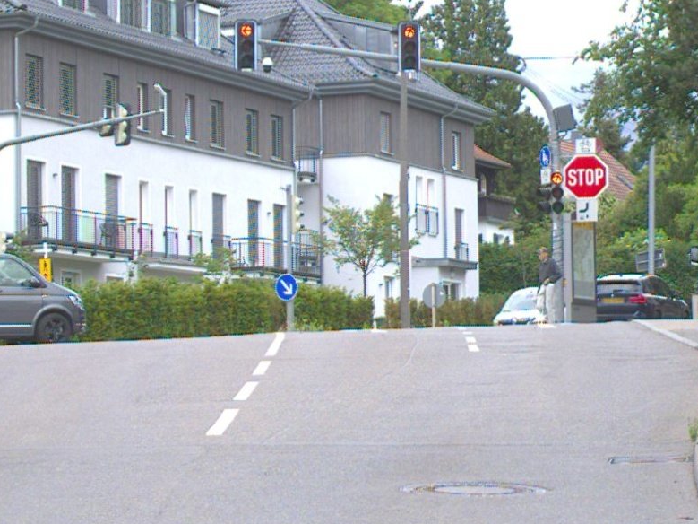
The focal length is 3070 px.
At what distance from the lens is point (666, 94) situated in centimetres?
7209

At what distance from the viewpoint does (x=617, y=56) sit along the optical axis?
7189 cm

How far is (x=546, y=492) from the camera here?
17639 mm

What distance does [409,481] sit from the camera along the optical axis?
18291 millimetres

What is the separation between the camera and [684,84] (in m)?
72.1

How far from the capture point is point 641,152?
60693 millimetres

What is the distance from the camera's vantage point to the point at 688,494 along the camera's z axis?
56.7 ft
